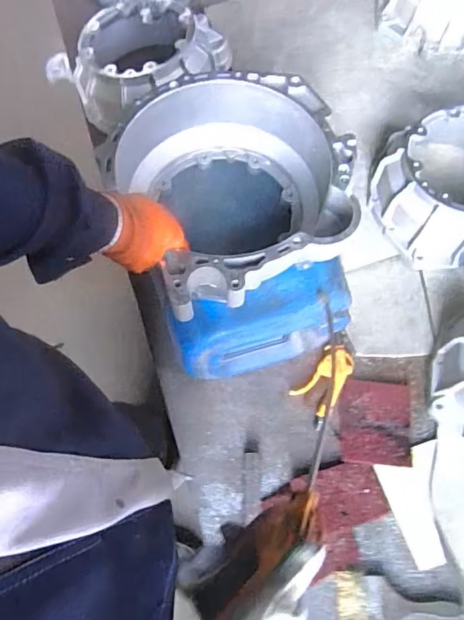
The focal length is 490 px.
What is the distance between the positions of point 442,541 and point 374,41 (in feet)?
3.69

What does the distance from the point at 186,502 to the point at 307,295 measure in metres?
0.42

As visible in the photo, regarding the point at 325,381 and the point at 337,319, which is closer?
the point at 337,319

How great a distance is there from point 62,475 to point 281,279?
1.761 ft

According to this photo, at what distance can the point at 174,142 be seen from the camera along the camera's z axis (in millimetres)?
789

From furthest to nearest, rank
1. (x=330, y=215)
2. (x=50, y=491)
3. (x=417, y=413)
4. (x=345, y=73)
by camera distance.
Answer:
1. (x=345, y=73)
2. (x=417, y=413)
3. (x=330, y=215)
4. (x=50, y=491)

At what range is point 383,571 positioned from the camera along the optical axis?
0.81 meters

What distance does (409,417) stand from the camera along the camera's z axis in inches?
35.18

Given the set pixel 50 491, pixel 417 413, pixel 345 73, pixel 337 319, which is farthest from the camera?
pixel 345 73

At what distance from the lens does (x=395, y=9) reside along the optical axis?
4.039ft

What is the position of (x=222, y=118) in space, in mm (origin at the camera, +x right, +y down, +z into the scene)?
(-15, -302, 793)

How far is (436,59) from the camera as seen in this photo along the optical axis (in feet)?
3.98

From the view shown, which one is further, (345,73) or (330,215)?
(345,73)

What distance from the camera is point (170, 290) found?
59.7 centimetres

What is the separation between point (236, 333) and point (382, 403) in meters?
0.36

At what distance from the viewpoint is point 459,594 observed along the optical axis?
795 mm

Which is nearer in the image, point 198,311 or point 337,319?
point 198,311

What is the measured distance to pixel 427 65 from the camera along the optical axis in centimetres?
121.5

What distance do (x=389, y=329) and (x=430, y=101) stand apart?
646 mm

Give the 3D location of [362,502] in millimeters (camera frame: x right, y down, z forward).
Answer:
(228, 336, 842)

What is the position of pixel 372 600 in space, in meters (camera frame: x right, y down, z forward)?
(0.228, 0.471, 0.774)

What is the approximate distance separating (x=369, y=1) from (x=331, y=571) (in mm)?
1293

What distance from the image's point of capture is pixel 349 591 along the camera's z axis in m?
0.78
